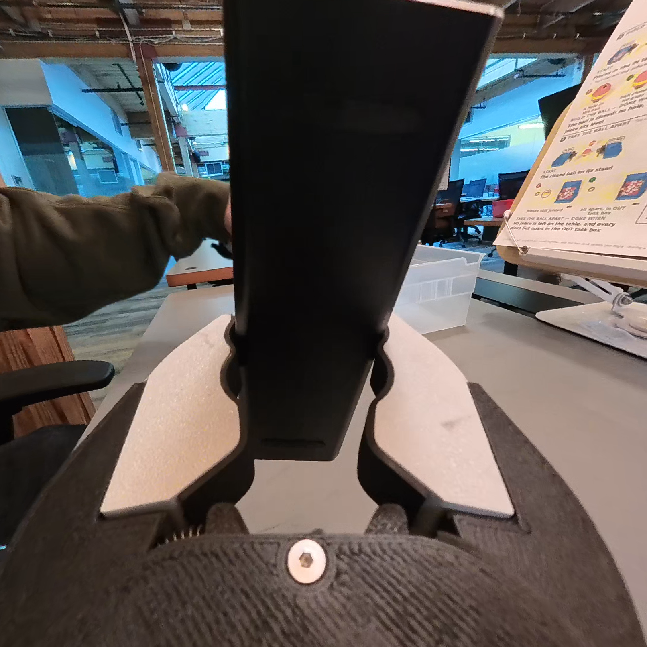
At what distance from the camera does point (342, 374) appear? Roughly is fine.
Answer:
12 cm
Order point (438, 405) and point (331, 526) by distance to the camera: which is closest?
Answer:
Point (438, 405)
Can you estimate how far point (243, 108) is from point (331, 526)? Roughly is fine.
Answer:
21 cm
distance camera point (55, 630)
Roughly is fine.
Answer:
4 cm
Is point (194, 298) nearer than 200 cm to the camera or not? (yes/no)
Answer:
Yes
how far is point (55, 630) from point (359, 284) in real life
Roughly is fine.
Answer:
9 cm
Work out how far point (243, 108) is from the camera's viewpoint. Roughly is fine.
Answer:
7 cm
